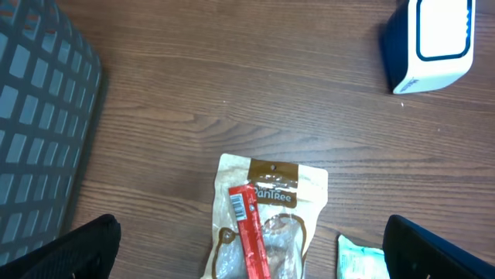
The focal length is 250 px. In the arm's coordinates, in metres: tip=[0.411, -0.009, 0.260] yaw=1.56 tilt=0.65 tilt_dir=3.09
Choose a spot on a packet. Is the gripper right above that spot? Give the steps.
Packet: pixel (291, 184)
Spot straight below the gripper: (242, 202)
Error right in the picture ≈ 0.067 m
Error up in the picture ≈ 0.023 m
Picture right, in the arm's axes = (cos(yaw), sin(yaw)) = (cos(1.56), sin(1.56)) = (0.011, 1.000)
Picture up, in the arm's axes = (-sin(yaw), cos(yaw)) = (-1.000, 0.011)
Move = error right × picture right + error up × picture up = 0.067 × (0.011, 1.000) + 0.023 × (-1.000, 0.011) = (-0.022, 0.067) m
Target = tip + move = (0.411, -0.009) + (-0.022, 0.067) = (0.389, 0.058) m
Distance to move = √((-0.022)² + 0.067²) = 0.071 m
Lined up (within 0.02 m)? 0.071 ≥ 0.02, so no
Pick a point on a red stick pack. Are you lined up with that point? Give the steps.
Red stick pack: pixel (243, 194)
Spot straight below the gripper: (242, 202)
Error right in the picture ≈ 0.002 m
Error up in the picture ≈ 0.010 m
Picture right, in the arm's axes = (cos(yaw), sin(yaw)) = (cos(1.56), sin(1.56)) = (0.011, 1.000)
Picture up, in the arm's axes = (-sin(yaw), cos(yaw)) = (-1.000, 0.011)
Move = error right × picture right + error up × picture up = 0.002 × (0.011, 1.000) + 0.010 × (-1.000, 0.011) = (-0.010, 0.002) m
Target = tip + move = (0.411, -0.009) + (-0.010, 0.002) = (0.401, -0.007) m
Distance to move = √((-0.010)² + 0.002²) = 0.010 m
Lined up (within 0.02 m)? 0.010 < 0.02, so yes
